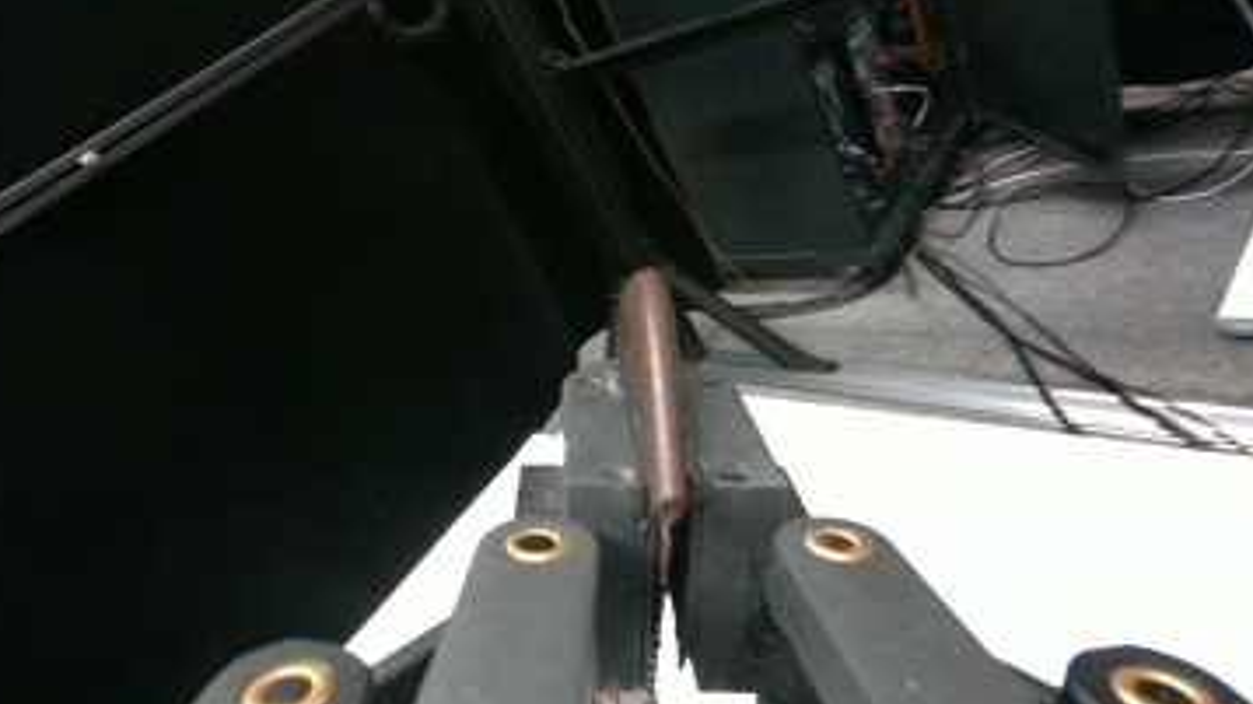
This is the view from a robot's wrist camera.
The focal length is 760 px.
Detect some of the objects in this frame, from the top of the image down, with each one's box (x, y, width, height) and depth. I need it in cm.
black cable: [917, 249, 322, 199], 114.1 cm
black cable: [738, 252, 165, 67], 166.5 cm

